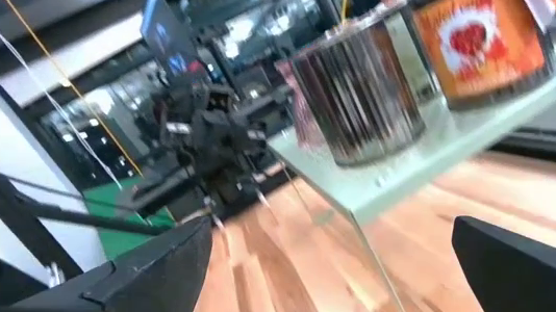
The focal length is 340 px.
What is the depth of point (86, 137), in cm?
343.2
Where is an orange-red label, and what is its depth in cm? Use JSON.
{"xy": [478, 30], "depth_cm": 21.1}
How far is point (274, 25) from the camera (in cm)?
354.1
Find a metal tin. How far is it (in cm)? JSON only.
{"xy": [361, 96], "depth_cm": 22.8}
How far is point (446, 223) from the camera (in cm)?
39.0
